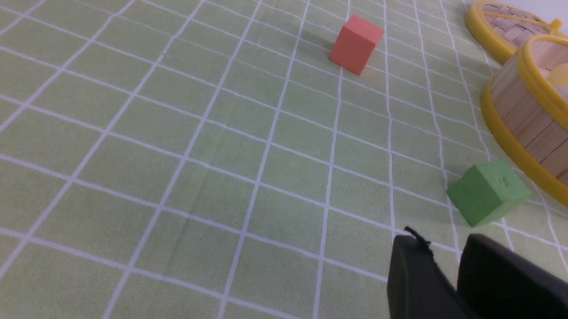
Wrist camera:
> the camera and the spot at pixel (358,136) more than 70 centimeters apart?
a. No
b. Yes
a
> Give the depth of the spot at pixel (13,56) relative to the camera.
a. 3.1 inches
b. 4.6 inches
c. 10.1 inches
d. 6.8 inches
c
